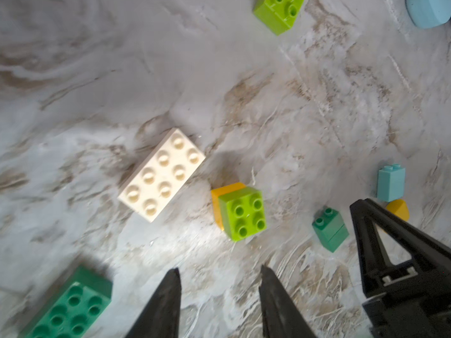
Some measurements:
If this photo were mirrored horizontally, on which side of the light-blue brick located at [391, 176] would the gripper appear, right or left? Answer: Right
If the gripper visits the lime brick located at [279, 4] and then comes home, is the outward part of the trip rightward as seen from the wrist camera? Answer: Yes
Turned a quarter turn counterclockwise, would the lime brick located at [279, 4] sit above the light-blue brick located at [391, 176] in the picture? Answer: No
